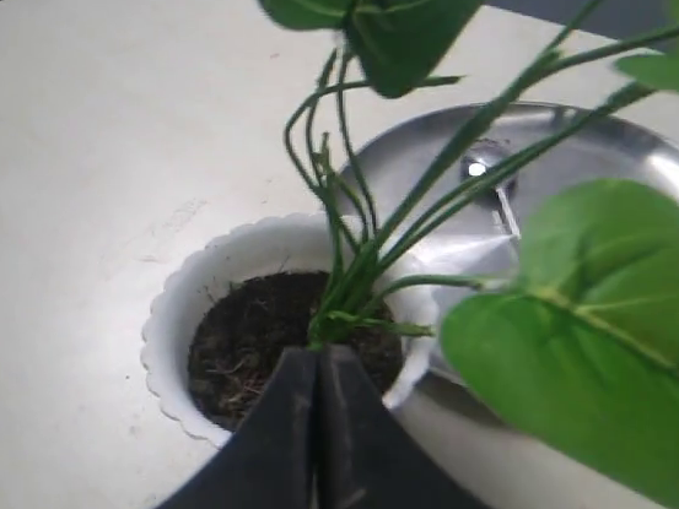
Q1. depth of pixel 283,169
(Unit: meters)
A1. 0.470 m.

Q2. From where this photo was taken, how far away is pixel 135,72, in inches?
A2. 23.9 in.

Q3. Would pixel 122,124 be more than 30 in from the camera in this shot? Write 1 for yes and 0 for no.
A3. 0

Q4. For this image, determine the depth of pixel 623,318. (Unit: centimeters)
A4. 13.8 cm.

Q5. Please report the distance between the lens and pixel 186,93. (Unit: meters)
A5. 0.567 m.

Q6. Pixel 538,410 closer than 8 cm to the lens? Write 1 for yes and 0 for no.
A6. 0

